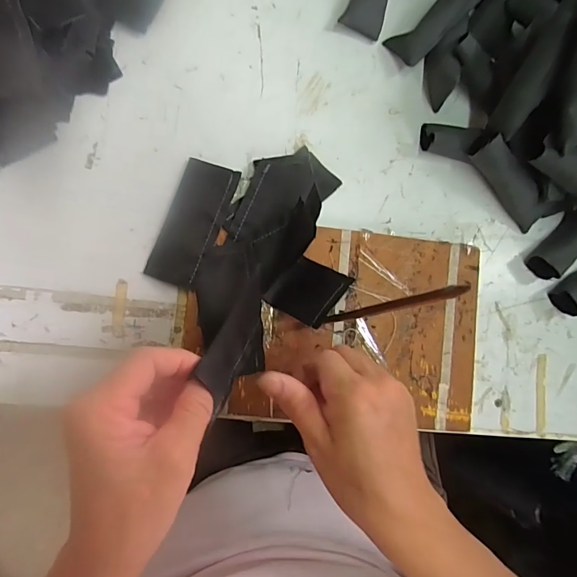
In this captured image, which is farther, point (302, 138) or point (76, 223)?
point (302, 138)

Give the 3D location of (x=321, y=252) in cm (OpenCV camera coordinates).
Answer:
(3.0, -3.3, 36.4)

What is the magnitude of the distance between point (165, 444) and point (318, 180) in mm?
275

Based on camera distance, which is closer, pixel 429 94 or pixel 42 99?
pixel 42 99

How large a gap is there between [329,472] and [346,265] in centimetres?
19.7

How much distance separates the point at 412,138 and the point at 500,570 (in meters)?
0.361

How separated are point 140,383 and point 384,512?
14.3 centimetres

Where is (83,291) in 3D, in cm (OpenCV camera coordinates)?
(-18.3, 0.3, 34.1)

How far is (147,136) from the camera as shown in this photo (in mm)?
365

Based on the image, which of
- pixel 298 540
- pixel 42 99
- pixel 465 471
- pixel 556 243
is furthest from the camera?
pixel 465 471

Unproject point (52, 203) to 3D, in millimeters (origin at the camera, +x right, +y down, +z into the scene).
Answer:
(-213, -76, 346)

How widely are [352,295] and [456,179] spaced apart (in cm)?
16.2

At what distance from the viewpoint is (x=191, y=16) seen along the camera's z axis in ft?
1.237

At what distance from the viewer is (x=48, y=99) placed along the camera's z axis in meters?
0.334

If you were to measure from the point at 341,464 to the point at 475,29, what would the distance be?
44.4 centimetres

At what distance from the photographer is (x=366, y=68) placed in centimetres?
40.1

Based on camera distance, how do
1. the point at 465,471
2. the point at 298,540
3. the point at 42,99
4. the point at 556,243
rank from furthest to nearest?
the point at 465,471
the point at 556,243
the point at 42,99
the point at 298,540

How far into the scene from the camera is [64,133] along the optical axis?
34.7cm

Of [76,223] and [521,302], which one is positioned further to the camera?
[521,302]

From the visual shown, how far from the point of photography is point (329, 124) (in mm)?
390

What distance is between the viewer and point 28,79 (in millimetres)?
320

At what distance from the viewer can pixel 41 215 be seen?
1.128 ft

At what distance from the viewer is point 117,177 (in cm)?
35.7
